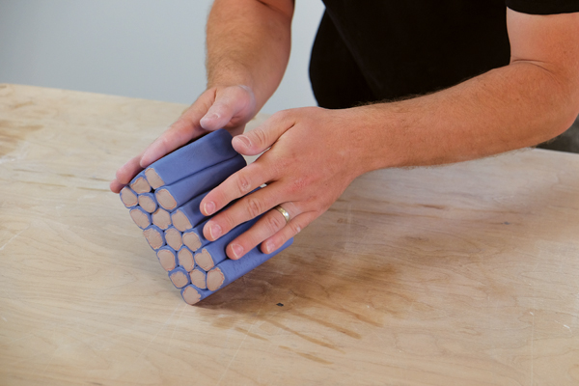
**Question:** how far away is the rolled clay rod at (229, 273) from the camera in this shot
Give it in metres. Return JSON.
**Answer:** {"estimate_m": 0.743}

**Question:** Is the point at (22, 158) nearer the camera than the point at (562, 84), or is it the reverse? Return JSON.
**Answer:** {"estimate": "point at (562, 84)"}

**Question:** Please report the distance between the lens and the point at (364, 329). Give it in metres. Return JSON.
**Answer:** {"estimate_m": 0.732}

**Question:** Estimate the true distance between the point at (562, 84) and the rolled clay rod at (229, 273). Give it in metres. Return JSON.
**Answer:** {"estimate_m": 0.404}

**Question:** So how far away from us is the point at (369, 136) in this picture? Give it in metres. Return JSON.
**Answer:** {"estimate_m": 0.794}

